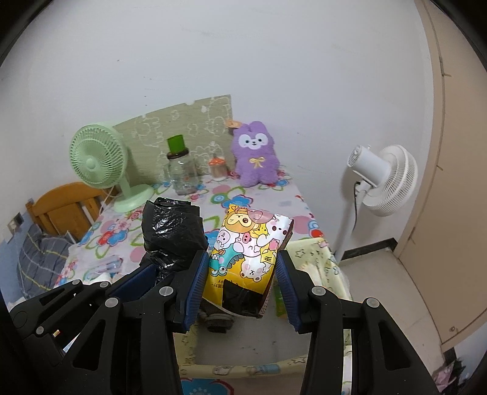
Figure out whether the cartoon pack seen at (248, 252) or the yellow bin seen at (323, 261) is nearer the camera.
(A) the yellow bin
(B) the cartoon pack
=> B
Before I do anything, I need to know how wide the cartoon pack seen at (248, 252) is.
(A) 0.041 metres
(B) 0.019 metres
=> A
